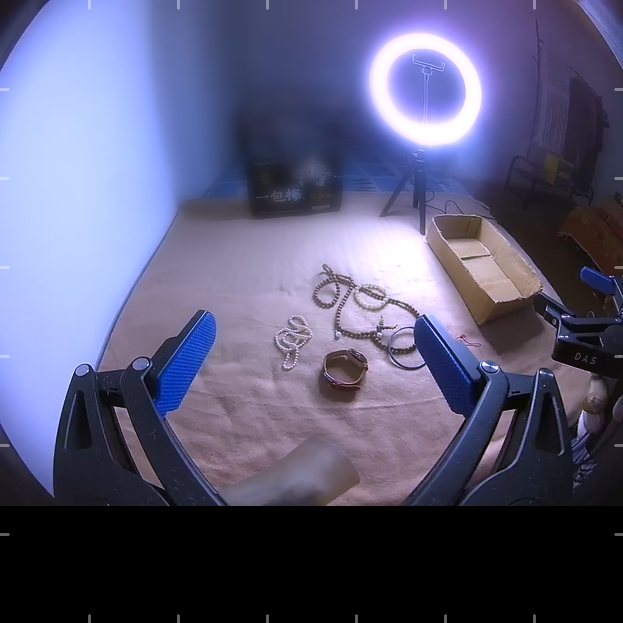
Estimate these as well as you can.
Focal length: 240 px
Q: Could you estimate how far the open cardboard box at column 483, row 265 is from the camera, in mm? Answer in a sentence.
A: Seen from the camera, the open cardboard box at column 483, row 265 lies at a depth of 436 millimetres.
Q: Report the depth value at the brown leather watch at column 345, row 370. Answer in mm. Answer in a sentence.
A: The z-distance from the camera to the brown leather watch at column 345, row 370 is 295 millimetres.
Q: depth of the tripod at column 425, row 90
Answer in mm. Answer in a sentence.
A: The distance between the camera and the tripod at column 425, row 90 comes out to 389 millimetres.
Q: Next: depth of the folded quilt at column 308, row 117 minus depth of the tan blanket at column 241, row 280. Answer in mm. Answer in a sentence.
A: From the camera, the folded quilt at column 308, row 117 is more distant than the tan blanket at column 241, row 280 by 686 millimetres.
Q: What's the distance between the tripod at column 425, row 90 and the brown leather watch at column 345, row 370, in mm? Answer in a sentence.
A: Measured in 3D, the distance from the tripod at column 425, row 90 to the brown leather watch at column 345, row 370 is 546 millimetres.
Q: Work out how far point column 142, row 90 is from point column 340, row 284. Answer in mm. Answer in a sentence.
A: The segment joining point column 142, row 90 and point column 340, row 284 has a length of 652 millimetres.
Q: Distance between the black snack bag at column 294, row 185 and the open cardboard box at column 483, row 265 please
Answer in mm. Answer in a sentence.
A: Going straight from the black snack bag at column 294, row 185 to the open cardboard box at column 483, row 265 covers 491 millimetres.
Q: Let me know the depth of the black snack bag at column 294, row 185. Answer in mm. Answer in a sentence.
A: The black snack bag at column 294, row 185 appears at a camera distance of 583 millimetres.
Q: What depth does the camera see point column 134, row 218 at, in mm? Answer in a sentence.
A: Point column 134, row 218 sits 436 millimetres from the camera.
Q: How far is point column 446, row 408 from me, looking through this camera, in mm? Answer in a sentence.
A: In this image, the depth of point column 446, row 408 is roughly 229 millimetres.
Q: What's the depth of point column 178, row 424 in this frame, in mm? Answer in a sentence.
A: The depth at point column 178, row 424 is 216 millimetres.
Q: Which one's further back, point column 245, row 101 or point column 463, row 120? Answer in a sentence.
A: Of the pair point column 245, row 101 and point column 463, row 120, the one farther out is point column 245, row 101.
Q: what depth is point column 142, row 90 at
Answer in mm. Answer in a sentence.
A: In camera coordinates, point column 142, row 90 has a depth of 383 millimetres.
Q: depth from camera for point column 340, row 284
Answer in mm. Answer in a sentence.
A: Relative to the camera, point column 340, row 284 sits at a depth of 428 millimetres.
